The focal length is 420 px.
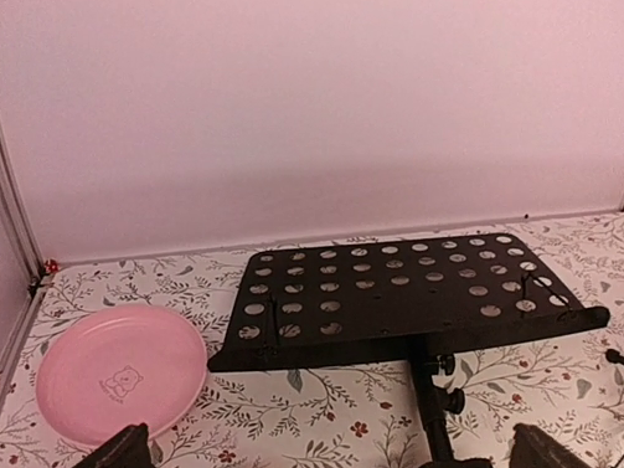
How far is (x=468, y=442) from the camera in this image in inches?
13.90

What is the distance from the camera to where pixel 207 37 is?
495mm

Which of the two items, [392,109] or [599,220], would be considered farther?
[599,220]

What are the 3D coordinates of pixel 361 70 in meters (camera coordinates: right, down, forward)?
(0.067, -0.227, 0.553)

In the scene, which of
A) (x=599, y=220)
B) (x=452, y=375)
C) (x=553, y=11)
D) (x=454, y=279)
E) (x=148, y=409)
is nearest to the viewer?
(x=148, y=409)

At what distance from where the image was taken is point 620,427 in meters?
0.34

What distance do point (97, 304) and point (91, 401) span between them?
164 mm

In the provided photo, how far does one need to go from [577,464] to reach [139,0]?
585 millimetres

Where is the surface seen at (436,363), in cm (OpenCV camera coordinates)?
(12.6, 13.2, 40.5)

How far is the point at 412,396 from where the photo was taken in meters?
0.40

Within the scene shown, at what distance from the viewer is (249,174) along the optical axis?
60.6cm

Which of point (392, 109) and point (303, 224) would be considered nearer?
point (392, 109)

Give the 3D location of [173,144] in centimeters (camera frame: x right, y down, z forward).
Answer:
(-19.4, -12.4, 56.1)

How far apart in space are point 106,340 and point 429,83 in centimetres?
55.9

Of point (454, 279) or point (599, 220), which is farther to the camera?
point (599, 220)

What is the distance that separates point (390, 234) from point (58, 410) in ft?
1.77

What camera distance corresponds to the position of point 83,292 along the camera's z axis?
53.7 cm

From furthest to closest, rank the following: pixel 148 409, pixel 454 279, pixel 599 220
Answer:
pixel 599 220 > pixel 454 279 > pixel 148 409

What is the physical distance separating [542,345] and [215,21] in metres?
0.58

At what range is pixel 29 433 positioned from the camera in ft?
1.12

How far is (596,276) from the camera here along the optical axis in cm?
56.1

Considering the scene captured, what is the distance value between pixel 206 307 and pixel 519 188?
0.57 meters

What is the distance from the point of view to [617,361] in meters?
0.41
